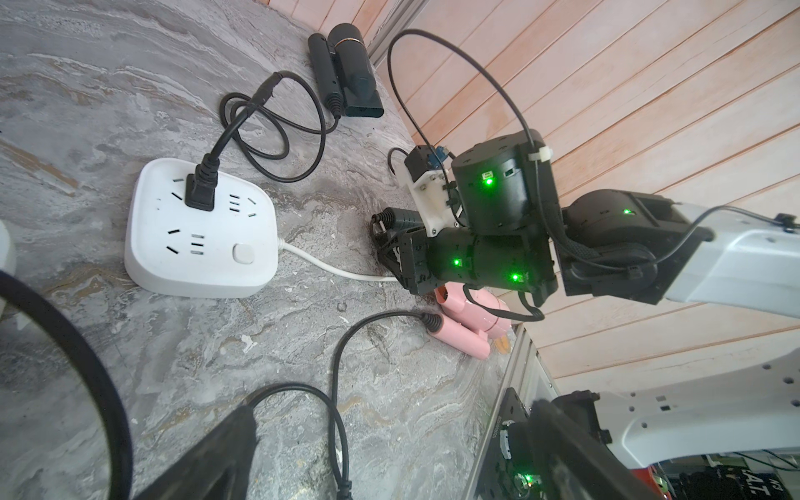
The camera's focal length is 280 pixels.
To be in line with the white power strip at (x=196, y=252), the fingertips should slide 14.0 centimetres to the left.
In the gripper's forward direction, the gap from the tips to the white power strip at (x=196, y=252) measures 11.6 centimetres.
